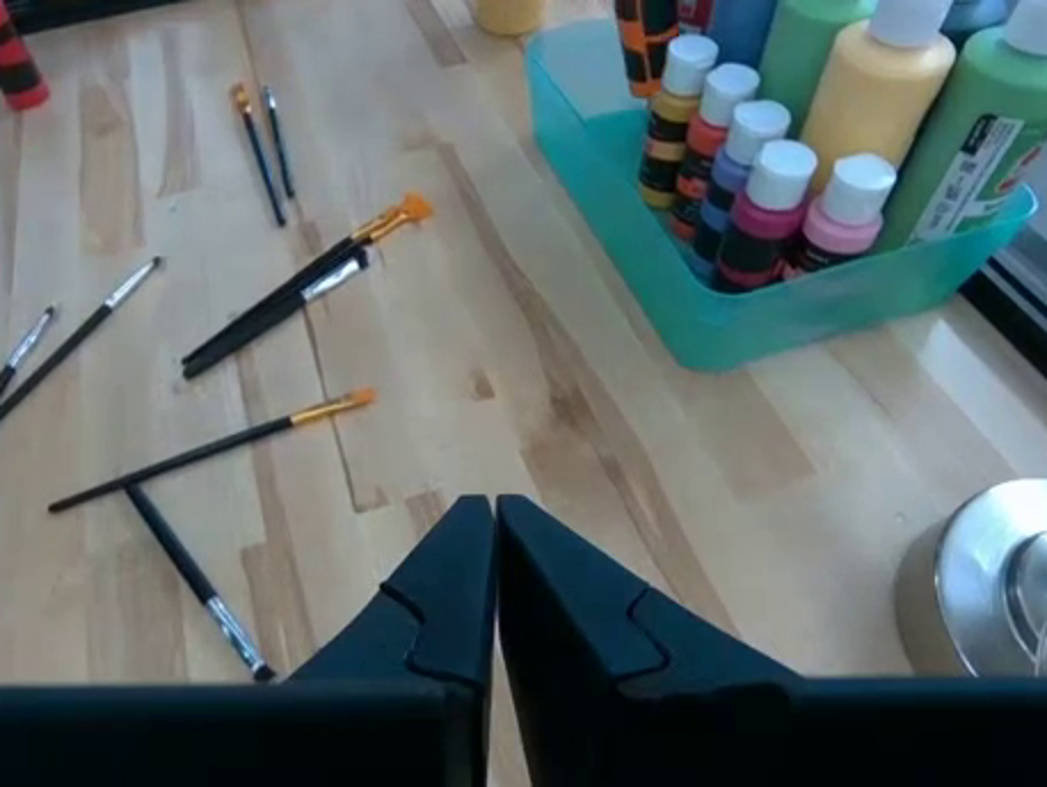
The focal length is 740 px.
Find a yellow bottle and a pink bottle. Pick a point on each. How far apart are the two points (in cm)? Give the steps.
Yellow bottle: pixel (890, 58), depth ≈ 31.6 cm
Pink bottle: pixel (844, 213), depth ≈ 33.3 cm
Difference across the image ≈ 6.4 cm
Depth difference = 33.3 − 31.6 = 1.7 cm
Straight-line distance = √(difference across the image² + depth difference²) = √(6.4² + 1.7²) = 6.6 cm
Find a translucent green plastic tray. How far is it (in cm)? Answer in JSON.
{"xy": [723, 330], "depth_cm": 36.2}
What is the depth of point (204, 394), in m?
0.406
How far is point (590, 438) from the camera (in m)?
0.375
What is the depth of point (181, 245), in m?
0.479
